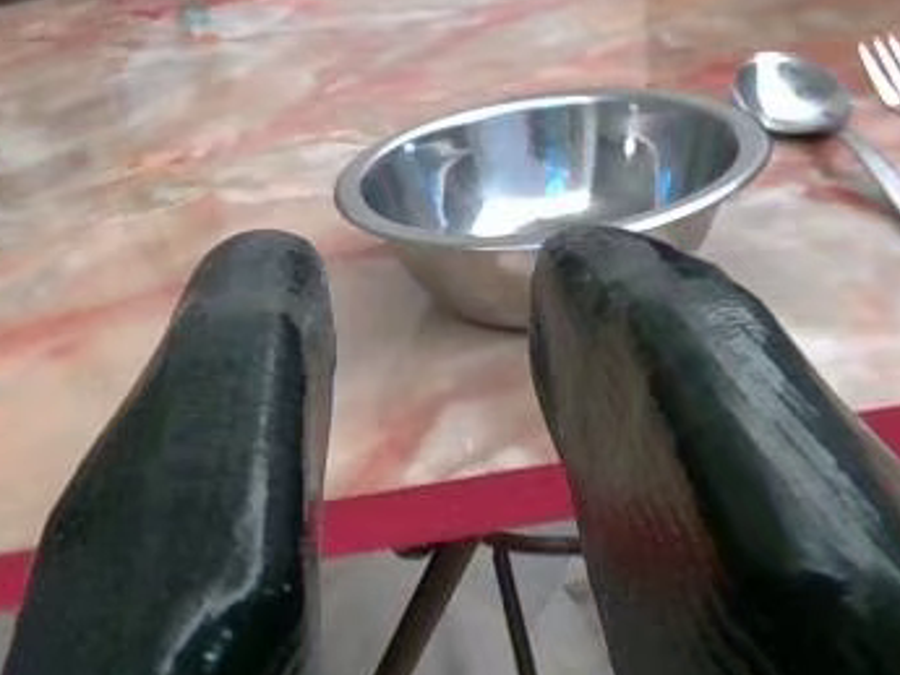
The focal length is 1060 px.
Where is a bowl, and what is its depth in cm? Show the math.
Location: (546, 183)
Edge pixels: (400, 261), (727, 105)
Apparent span = √((727 - 400)² + (261 - 105)²) = 362 px
Physical span ≈ 11.0 cm
Distance = focal length · physical span / apparent span = 1060 · 11.0 / 362 = 32.2 cm
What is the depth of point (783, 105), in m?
0.403
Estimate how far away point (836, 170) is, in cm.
38.0
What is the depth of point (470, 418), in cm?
28.5
